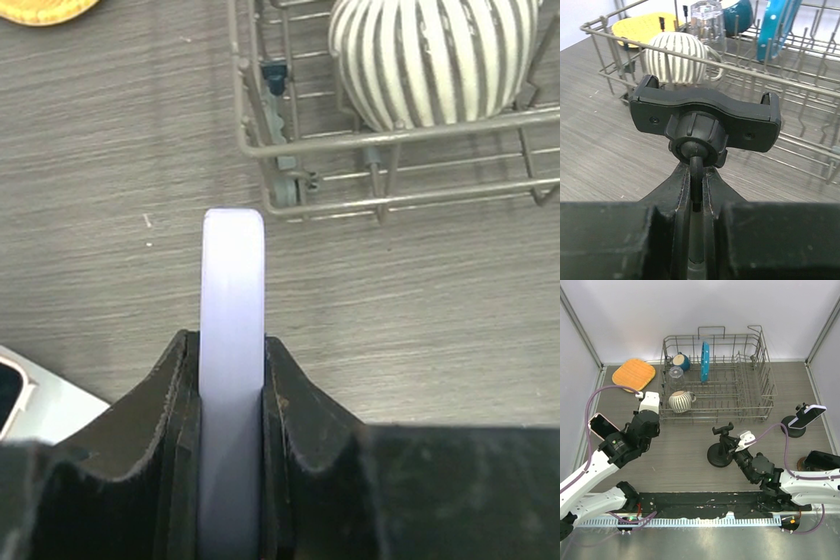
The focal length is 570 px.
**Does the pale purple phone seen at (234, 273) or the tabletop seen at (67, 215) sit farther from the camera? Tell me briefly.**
The tabletop is the more distant one.

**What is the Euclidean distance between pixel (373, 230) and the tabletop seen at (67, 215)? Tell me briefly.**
Roughly 8.5 inches.

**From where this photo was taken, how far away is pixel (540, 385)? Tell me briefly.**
13.6 inches or so.

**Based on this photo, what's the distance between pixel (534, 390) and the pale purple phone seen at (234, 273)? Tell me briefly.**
11.3 inches or so.

